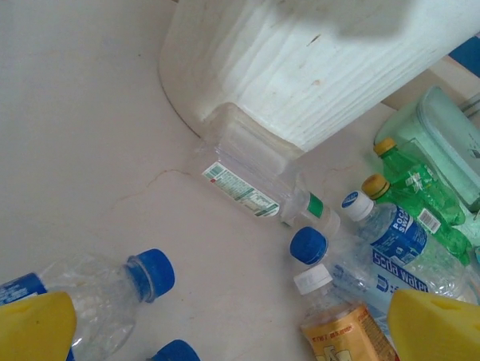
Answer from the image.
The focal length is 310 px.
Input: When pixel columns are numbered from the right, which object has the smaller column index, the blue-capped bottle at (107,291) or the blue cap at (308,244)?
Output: the blue cap
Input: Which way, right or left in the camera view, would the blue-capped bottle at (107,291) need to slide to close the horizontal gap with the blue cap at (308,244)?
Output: right
